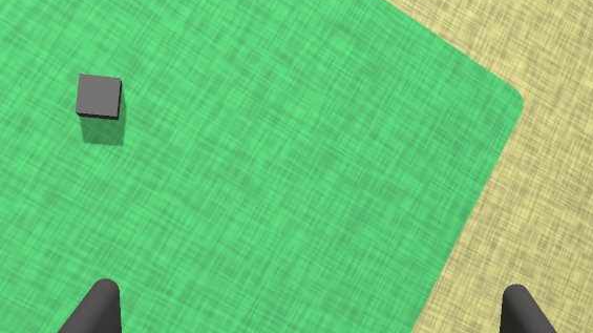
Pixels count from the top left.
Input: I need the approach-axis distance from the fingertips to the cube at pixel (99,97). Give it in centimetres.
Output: I'd say 27.6 centimetres.
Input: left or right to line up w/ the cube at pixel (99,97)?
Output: Left, no doubt.
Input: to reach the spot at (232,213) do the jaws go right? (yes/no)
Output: no
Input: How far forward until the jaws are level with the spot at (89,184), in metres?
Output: I'd say 0.282 metres.
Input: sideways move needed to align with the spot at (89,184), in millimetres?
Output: For the spot at (89,184): 152 millimetres to the left.
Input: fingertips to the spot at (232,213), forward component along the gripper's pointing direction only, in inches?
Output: That'd be 11.7 inches.
